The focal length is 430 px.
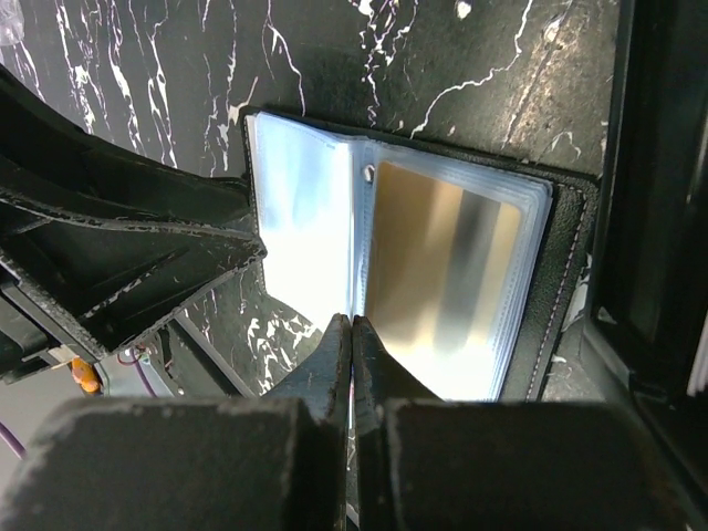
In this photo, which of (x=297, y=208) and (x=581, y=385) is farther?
(x=297, y=208)

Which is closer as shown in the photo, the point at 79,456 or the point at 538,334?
the point at 79,456

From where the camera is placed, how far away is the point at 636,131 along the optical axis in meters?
0.078

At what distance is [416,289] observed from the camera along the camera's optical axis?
0.545ft

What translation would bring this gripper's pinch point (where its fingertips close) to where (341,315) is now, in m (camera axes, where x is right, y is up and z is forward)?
(-0.004, 0.004, -0.006)

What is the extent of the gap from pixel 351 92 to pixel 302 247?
2.88 inches

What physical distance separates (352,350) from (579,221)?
0.072 meters

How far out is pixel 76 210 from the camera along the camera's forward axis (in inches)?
5.95

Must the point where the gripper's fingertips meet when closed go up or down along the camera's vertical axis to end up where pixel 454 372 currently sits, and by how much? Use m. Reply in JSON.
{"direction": "down", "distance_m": 0.020}

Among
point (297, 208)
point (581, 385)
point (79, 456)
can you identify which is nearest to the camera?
point (79, 456)

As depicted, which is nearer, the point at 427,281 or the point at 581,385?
the point at 581,385

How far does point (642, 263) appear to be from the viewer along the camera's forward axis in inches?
3.17

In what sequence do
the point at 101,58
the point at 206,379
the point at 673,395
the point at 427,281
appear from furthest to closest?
1. the point at 206,379
2. the point at 101,58
3. the point at 427,281
4. the point at 673,395

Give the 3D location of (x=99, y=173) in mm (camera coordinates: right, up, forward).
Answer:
(-118, 44, 194)

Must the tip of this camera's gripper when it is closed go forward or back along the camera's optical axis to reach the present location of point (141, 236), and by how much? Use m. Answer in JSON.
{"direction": "forward", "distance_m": 0.022}

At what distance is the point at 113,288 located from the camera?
0.175m

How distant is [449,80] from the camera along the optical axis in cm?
13.3

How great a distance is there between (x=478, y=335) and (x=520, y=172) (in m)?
0.059

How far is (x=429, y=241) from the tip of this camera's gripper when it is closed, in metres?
0.040

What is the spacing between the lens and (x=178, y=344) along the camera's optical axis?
41.9cm

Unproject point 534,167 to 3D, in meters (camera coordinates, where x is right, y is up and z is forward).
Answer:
(0.051, 0.030, 0.124)

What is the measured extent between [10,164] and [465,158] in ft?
0.491

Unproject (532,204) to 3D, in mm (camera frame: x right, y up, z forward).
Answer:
(49, 19, 122)

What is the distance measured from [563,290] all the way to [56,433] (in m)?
0.128

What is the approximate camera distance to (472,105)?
0.131m

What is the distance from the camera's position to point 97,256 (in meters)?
0.169
